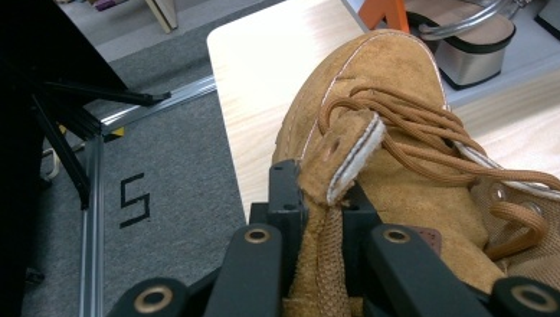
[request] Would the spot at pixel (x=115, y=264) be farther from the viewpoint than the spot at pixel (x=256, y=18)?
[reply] yes
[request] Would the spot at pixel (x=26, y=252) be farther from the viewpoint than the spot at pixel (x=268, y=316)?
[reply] yes
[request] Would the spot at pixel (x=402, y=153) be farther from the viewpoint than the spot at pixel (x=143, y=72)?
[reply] no
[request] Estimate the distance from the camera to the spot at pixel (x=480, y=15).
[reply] 10.0 inches
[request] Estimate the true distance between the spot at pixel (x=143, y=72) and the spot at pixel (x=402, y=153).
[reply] 64.6 inches
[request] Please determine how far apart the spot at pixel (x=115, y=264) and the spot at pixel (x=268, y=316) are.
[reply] 46.5 inches
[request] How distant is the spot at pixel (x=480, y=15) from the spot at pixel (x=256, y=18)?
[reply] 12.3 inches
